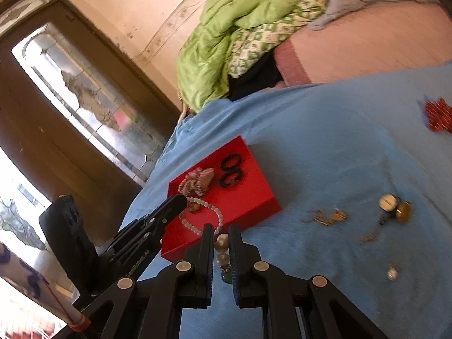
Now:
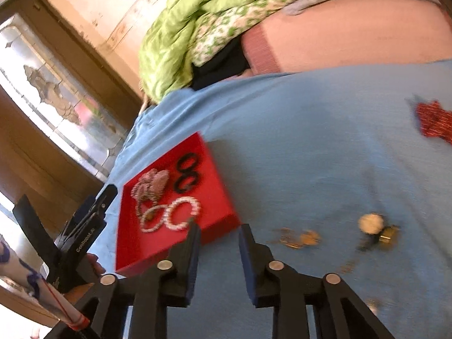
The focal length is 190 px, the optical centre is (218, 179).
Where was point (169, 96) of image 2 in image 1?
[208, 105]
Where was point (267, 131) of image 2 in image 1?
[301, 134]
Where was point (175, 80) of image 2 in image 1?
[214, 91]
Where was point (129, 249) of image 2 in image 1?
[173, 237]
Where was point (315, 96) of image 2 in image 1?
[340, 103]
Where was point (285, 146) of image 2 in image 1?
[316, 146]
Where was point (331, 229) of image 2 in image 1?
[355, 208]
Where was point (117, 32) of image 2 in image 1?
[152, 45]
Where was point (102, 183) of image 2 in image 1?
[140, 186]
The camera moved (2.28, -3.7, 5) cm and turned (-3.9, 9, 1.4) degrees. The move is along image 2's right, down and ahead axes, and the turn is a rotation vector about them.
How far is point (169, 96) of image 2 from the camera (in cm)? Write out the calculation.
In image 1: (208, 105)
Lens distortion: too large to triangulate
Depth by eye: about 65.4 cm
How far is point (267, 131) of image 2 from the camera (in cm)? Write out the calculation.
In image 1: (301, 134)
Lens distortion: too large to triangulate
Depth by eye: about 34.3 cm
